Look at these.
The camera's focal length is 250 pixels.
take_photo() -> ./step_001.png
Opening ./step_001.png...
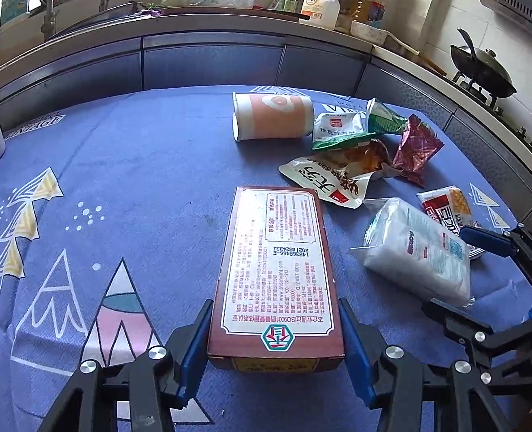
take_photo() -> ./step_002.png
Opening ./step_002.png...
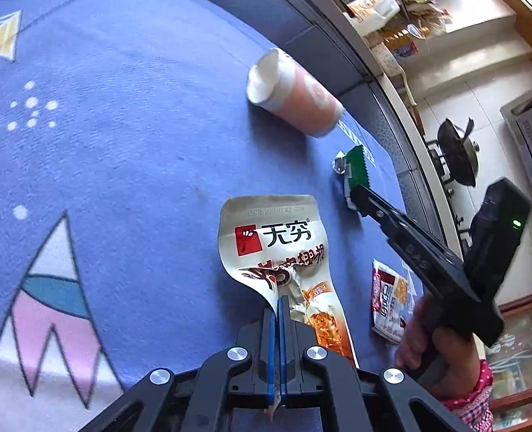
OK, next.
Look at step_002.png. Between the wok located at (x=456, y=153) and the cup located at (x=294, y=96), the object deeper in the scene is the wok.
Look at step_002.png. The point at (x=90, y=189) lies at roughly 8.5 cm from the camera.
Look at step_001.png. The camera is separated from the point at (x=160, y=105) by 31.3 cm.
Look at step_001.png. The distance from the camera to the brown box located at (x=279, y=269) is 12.2 cm.
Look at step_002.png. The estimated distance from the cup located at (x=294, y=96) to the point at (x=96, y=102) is 13.7 cm.
